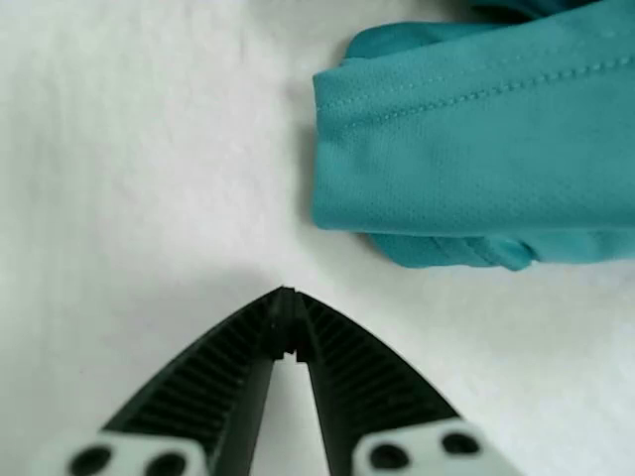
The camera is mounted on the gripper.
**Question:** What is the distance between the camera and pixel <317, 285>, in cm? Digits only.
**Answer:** 13.9

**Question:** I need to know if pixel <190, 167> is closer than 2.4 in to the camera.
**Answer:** nope

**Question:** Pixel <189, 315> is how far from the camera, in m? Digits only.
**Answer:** 0.141

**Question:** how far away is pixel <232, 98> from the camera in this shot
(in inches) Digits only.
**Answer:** 5.8

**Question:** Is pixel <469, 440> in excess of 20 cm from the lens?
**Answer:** nope

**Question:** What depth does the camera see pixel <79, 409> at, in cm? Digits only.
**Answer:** 14.0

